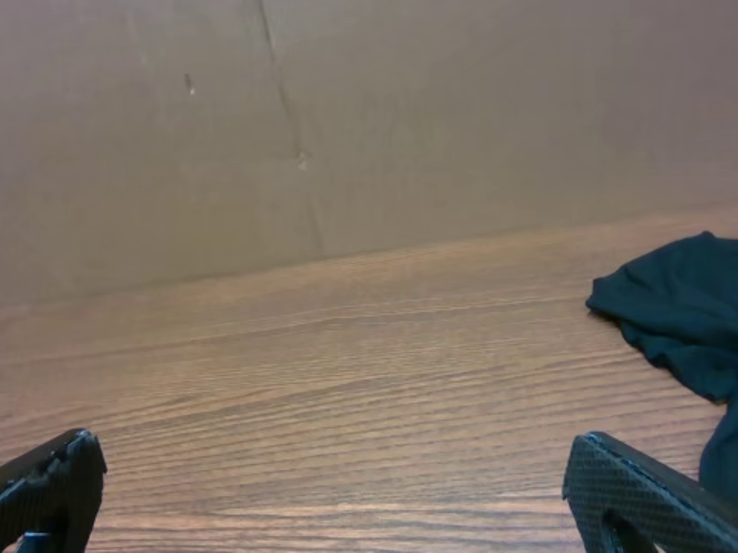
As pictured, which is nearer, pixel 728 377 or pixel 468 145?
pixel 728 377

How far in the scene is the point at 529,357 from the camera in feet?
1.326

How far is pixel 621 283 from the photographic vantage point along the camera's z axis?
453mm

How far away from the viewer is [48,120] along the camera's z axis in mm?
559

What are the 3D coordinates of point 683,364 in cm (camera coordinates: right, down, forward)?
(21.2, 6.0, 35.1)

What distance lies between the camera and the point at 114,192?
602 millimetres

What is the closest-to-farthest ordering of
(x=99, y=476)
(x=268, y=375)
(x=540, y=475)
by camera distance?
(x=99, y=476)
(x=540, y=475)
(x=268, y=375)

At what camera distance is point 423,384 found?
0.394 meters

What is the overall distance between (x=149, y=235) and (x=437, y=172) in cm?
37.3

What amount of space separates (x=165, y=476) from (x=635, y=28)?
1.937 ft

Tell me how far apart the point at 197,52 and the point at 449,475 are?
0.482 meters

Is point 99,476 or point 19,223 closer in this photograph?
point 99,476

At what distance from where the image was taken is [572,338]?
415 mm

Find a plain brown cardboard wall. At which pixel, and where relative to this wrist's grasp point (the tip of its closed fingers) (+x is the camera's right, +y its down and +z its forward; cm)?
[306, 125], offset (-6.4, -20.6, 46.6)

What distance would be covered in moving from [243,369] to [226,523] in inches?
6.47

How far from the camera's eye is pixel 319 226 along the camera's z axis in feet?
2.039

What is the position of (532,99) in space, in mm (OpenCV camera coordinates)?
(174, -190, 544)

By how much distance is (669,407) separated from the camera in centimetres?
33.5
